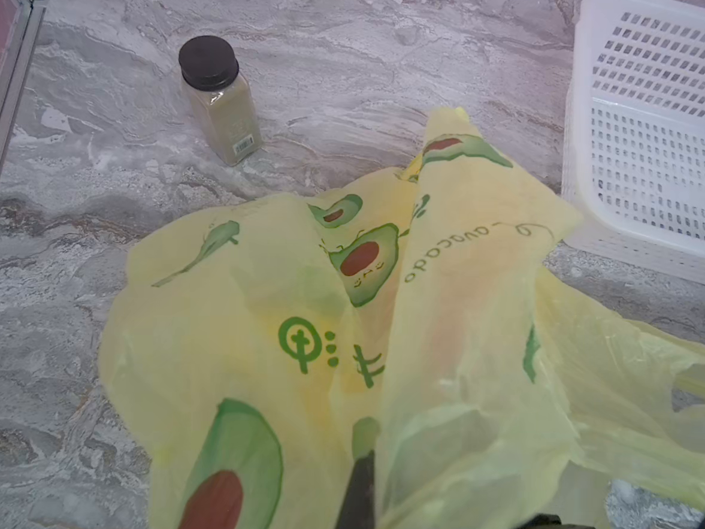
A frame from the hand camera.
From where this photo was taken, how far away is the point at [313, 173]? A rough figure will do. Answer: That's 0.41 m.
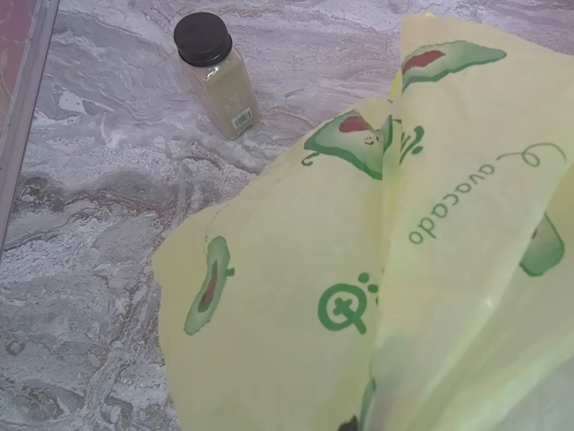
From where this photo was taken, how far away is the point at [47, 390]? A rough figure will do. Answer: That's 0.34 m.
